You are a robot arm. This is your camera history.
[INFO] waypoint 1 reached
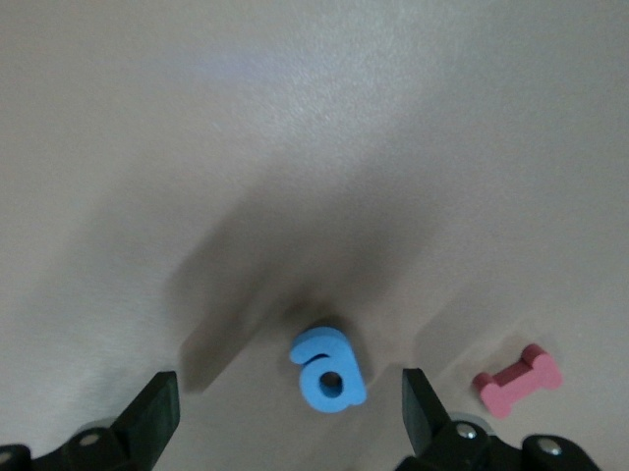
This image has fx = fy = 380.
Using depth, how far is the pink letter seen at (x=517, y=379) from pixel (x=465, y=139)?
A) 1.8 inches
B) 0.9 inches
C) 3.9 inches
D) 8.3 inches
C
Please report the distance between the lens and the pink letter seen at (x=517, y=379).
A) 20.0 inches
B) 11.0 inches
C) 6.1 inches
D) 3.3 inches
C
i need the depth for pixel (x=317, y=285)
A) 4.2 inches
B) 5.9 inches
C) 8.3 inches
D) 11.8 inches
B
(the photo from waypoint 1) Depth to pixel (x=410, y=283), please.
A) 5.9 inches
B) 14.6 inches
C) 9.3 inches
A
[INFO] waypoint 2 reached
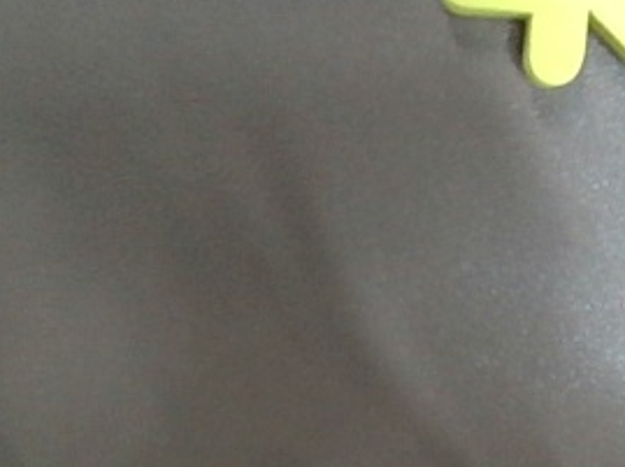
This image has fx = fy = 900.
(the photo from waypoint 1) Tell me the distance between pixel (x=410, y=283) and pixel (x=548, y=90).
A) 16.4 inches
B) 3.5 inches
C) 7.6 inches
B
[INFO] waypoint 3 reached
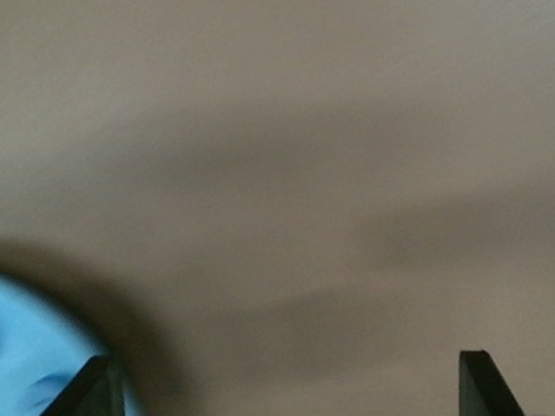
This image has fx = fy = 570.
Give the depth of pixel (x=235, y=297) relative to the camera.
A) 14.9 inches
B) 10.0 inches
B
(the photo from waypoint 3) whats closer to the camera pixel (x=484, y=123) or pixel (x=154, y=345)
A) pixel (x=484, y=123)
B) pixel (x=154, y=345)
A
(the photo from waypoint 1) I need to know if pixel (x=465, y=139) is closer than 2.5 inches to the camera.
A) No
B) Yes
A
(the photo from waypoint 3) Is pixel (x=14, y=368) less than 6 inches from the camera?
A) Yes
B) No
B
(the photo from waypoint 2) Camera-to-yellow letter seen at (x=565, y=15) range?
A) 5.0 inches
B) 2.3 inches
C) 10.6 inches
A
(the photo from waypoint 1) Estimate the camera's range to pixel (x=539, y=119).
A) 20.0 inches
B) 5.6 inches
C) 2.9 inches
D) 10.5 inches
B
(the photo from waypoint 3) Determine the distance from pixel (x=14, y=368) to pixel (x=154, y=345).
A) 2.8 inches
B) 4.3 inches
A
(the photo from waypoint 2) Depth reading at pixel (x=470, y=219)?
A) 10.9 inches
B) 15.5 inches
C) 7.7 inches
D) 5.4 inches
D
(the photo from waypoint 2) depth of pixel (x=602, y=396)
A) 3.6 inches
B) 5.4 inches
B
